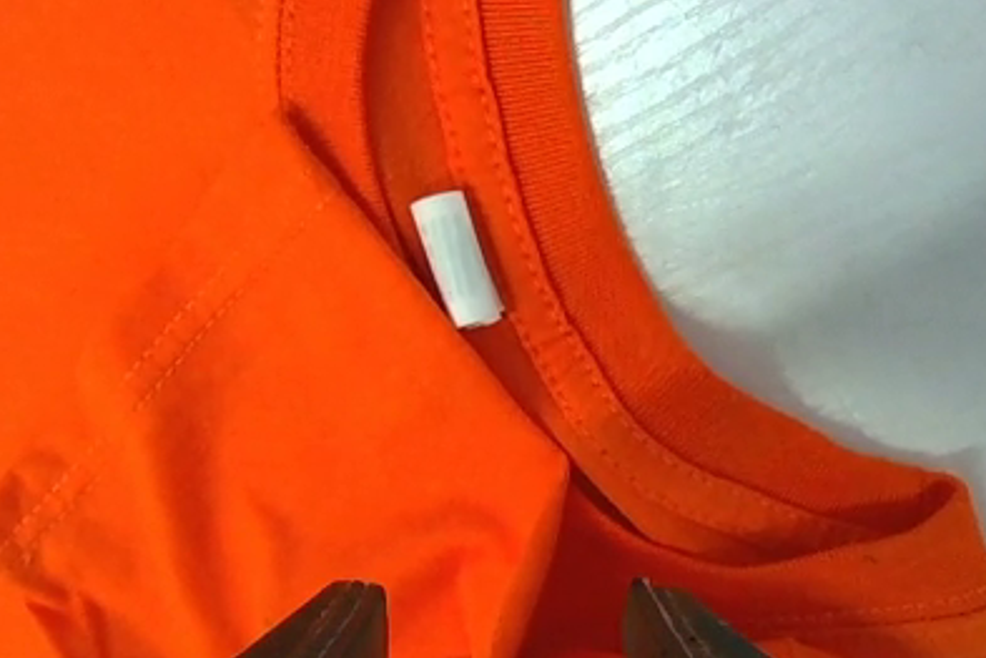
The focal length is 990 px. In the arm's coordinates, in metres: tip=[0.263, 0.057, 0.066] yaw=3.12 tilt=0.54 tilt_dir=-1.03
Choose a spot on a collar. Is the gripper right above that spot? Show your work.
Collar: pixel (538, 350)
Going straight down, the gripper lands at: (575, 458)
Error right in the image: about -0.009 m
Error up in the image: about 0.020 m
Image right, in the arm's axes = (cos(yaw), sin(yaw)) = (cos(3.12), sin(3.12)) = (-1.000, 0.022)
Image up, in the arm's axes = (-sin(yaw), cos(yaw)) = (-0.022, -1.000)
Move = error right * image right + error up * image up = -0.009 * (-1.000, 0.022) + 0.020 * (-0.022, -1.000) = (0.009, -0.020) m
New position = tip + move = (0.263, 0.057) + (0.009, -0.020) = (0.272, 0.037) m
Length of the move = sqrt(0.009^2 + (-0.020)^2) = 0.022 m
Lined up (within 0.02 m)? 0.022 >= 0.02, so no
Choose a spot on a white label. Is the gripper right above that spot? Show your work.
White label: pixel (455, 259)
Going straight down, the gripper lands at: (575, 458)
Error right in the image: about -0.026 m
Error up in the image: about 0.037 m
Image right, in the arm's axes = (cos(yaw), sin(yaw)) = (cos(3.12), sin(3.12)) = (-1.000, 0.022)
Image up, in the arm's axes = (-sin(yaw), cos(yaw)) = (-0.022, -1.000)
Move = error right * image right + error up * image up = -0.026 * (-1.000, 0.022) + 0.037 * (-0.022, -1.000) = (0.025, -0.038) m
New position = tip + move = (0.263, 0.057) + (0.025, -0.038) = (0.288, 0.019) m
Length of the move = sqrt(0.025^2 + (-0.038)^2) = 0.045 m
Lined up (within 0.02 m)? 0.045 >= 0.02, so no
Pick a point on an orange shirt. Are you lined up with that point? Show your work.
Orange shirt: pixel (86, 247)
Going straight down, the gripper lands at: (575, 458)
Error right in the image: about -0.119 m
Error up in the image: about 0.032 m
Image right, in the arm's axes = (cos(yaw), sin(yaw)) = (cos(3.12), sin(3.12)) = (-1.000, 0.022)
Image up, in the arm's axes = (-sin(yaw), cos(yaw)) = (-0.022, -1.000)
Move = error right * image right + error up * image up = -0.119 * (-1.000, 0.022) + 0.032 * (-0.022, -1.000) = (0.118, -0.035) m
New position = tip + move = (0.263, 0.057) + (0.118, -0.035) = (0.381, 0.022) m
Length of the move = sqrt(0.118^2 + (-0.035)^2) = 0.123 m
Lined up (within 0.02 m)? 0.123 >= 0.02, so no
